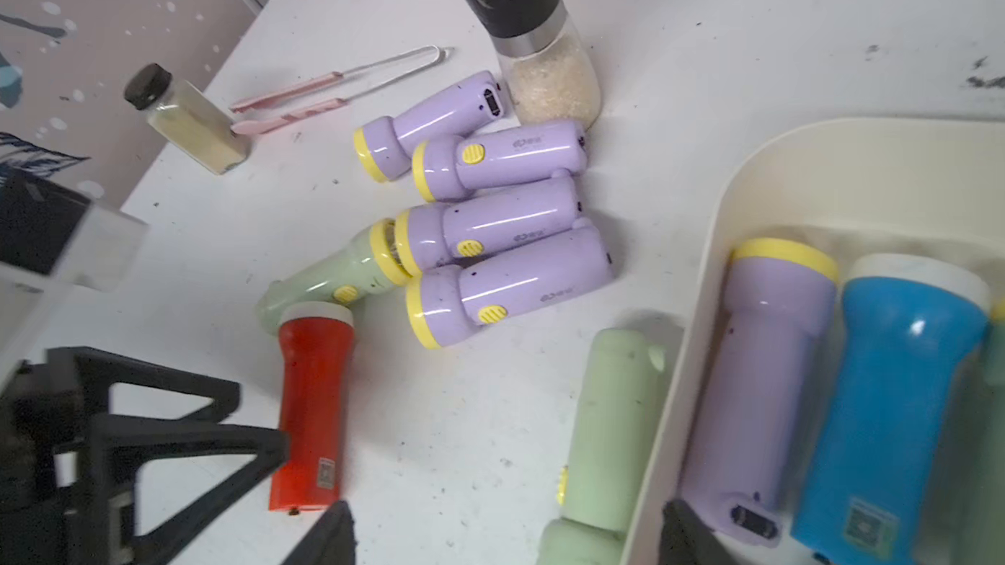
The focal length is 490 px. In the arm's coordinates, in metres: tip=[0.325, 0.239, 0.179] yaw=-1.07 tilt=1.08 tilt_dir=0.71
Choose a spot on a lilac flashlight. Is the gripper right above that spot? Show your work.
Lilac flashlight: at (556, 268)
Going straight down, the gripper lands at: (622, 557)
Error right in the image: about -0.022 m
Error up in the image: about 0.133 m
Image right, in the arm's axes = (cos(yaw), sin(yaw)) = (cos(-1.07), sin(-1.07)) = (0.480, -0.877)
Image up, in the arm's axes = (-sin(yaw), cos(yaw)) = (0.877, 0.480)
Move = error right * image right + error up * image up = -0.022 * (0.480, -0.877) + 0.133 * (0.877, 0.480) = (0.106, 0.083) m
Target = tip + move = (0.325, 0.239) + (0.106, 0.083) = (0.431, 0.322) m
Distance to move = sqrt(0.106^2 + 0.083^2) = 0.135 m
Lined up (within 0.02 m)? 0.135 >= 0.02, so no
